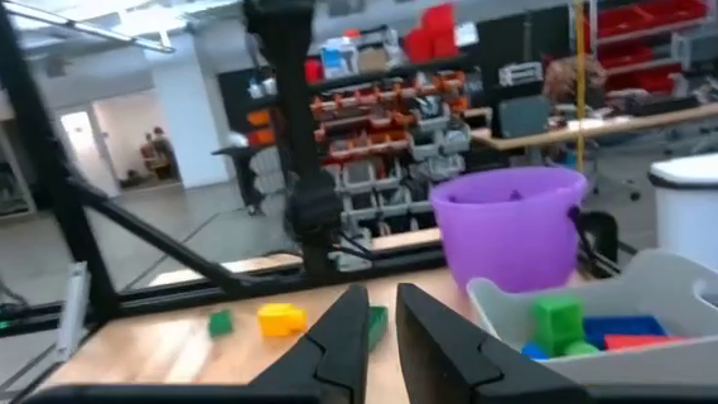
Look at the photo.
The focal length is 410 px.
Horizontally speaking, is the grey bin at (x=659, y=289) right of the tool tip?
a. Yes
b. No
a
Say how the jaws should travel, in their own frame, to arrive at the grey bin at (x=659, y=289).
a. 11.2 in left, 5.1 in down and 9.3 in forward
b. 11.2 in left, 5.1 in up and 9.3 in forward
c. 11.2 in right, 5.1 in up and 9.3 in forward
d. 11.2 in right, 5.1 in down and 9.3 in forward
d
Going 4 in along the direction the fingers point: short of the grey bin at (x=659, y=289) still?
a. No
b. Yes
b
